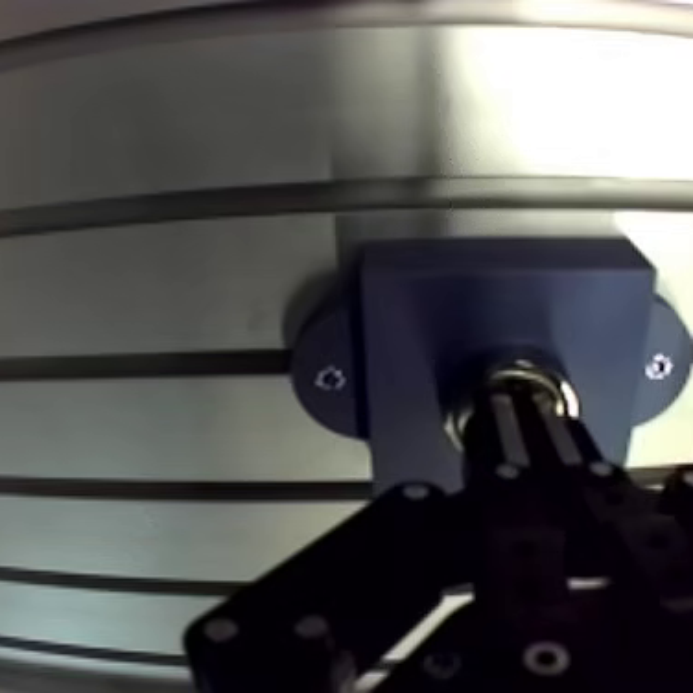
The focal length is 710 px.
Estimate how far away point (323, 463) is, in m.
0.227
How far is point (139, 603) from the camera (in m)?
0.263
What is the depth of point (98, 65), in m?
0.165
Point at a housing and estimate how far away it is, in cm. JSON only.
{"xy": [505, 303], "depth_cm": 17.5}
